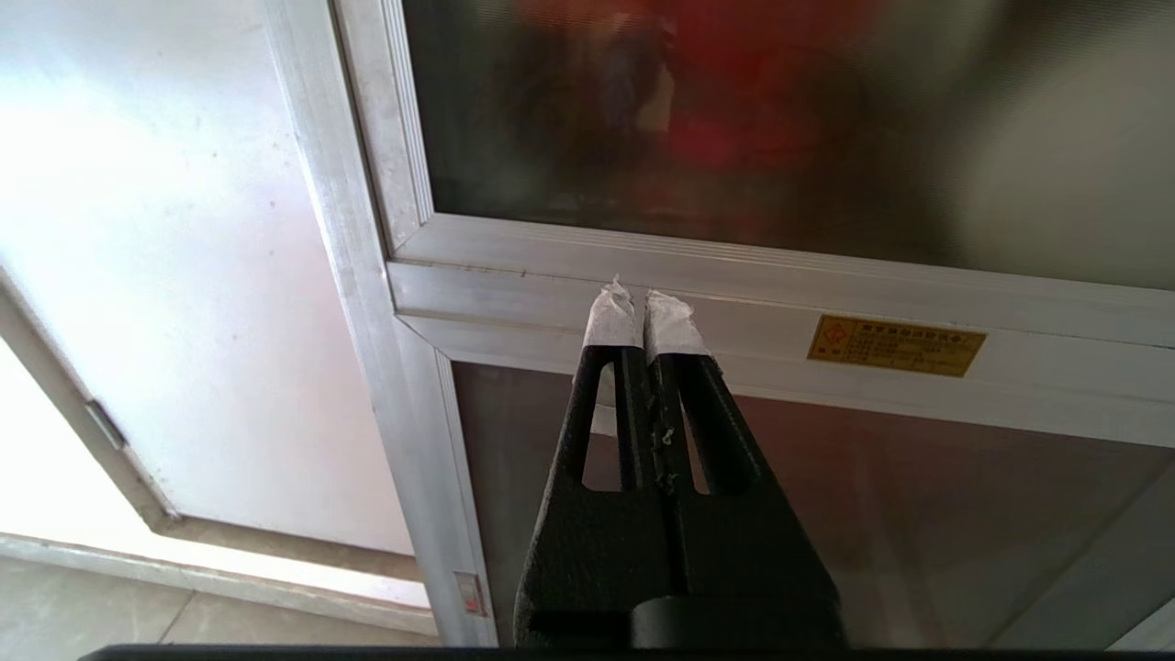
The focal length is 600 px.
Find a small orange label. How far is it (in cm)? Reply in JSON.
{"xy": [896, 345], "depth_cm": 34.8}
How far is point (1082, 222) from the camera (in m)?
0.30
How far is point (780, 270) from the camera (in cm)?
33.6
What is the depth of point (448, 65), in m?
0.30
